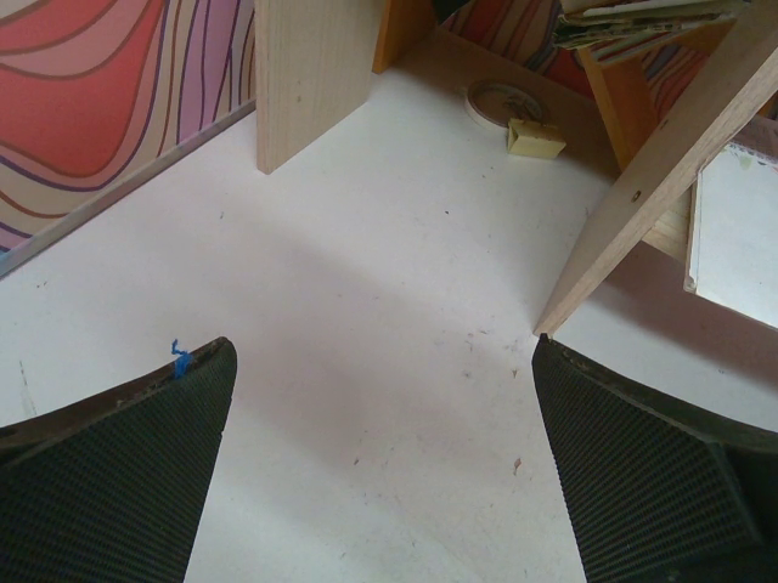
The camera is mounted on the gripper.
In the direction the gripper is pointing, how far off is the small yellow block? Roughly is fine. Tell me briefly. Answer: 32cm along the approach axis.
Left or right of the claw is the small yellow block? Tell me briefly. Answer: Right!
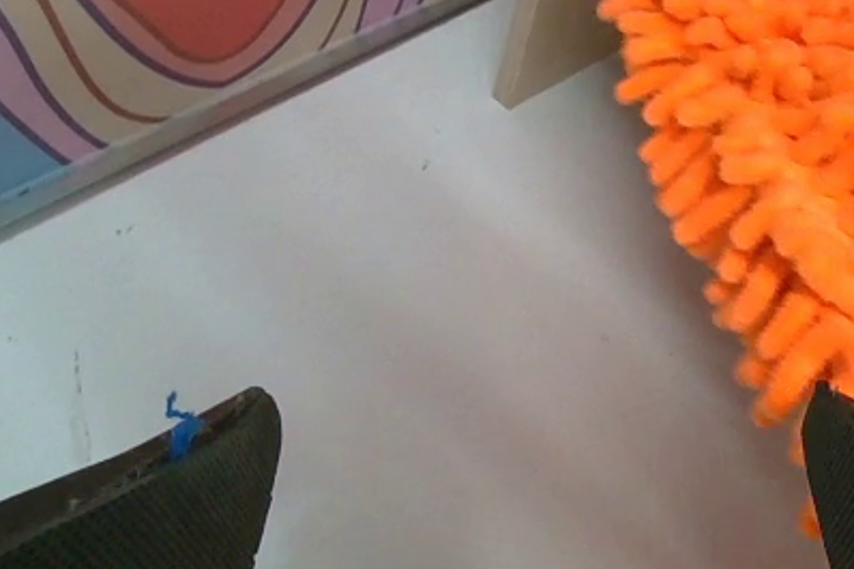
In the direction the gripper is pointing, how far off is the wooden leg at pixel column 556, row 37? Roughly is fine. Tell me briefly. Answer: 25cm along the approach axis.
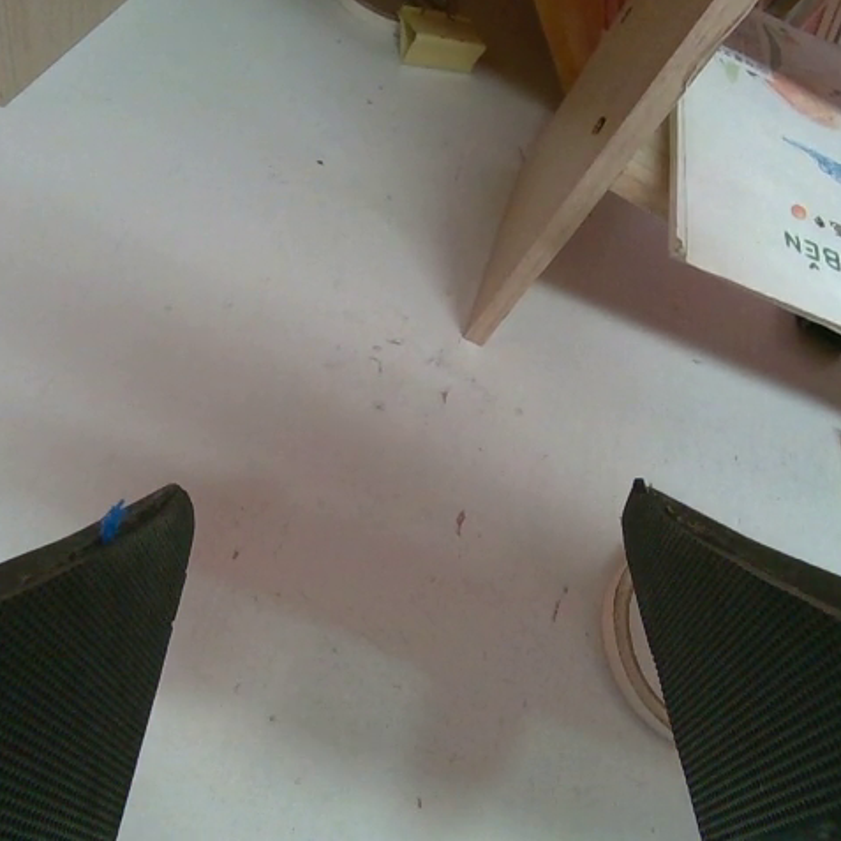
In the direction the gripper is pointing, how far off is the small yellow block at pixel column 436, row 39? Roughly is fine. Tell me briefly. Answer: 38cm along the approach axis.
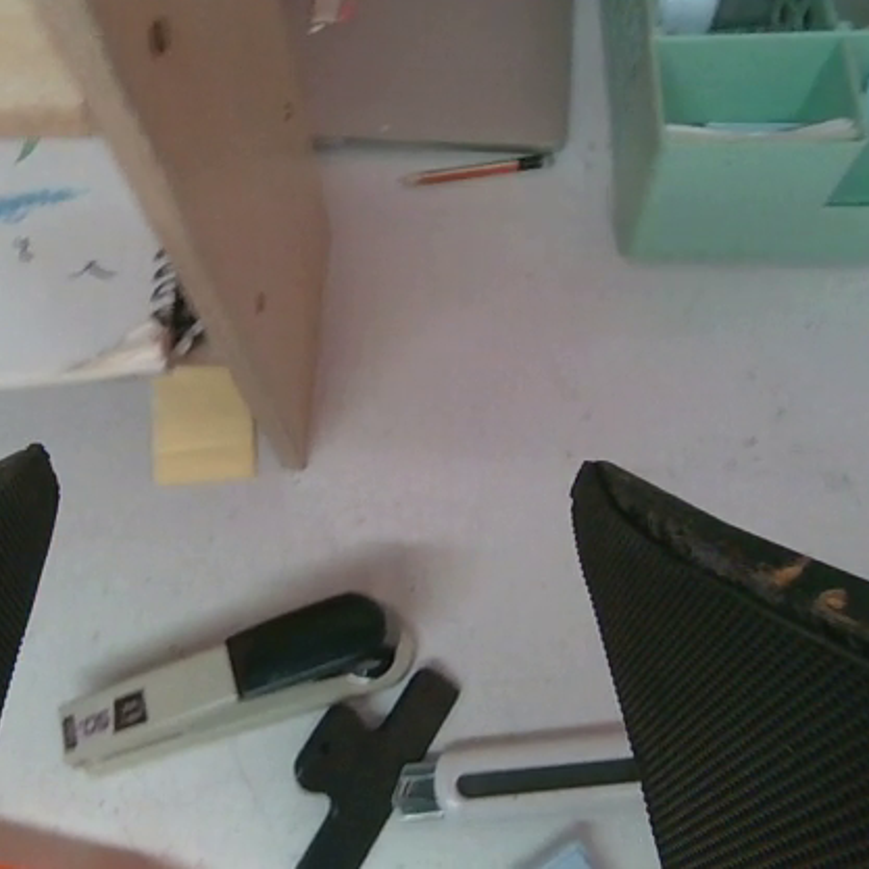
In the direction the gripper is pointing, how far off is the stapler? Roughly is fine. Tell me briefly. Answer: 4cm along the approach axis.
